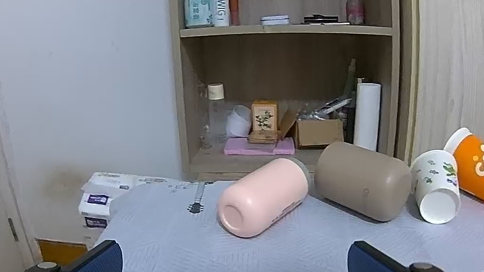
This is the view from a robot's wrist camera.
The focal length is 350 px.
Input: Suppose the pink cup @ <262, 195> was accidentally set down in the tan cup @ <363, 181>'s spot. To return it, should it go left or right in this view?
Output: left
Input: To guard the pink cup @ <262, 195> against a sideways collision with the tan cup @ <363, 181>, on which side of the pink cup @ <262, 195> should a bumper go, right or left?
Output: right
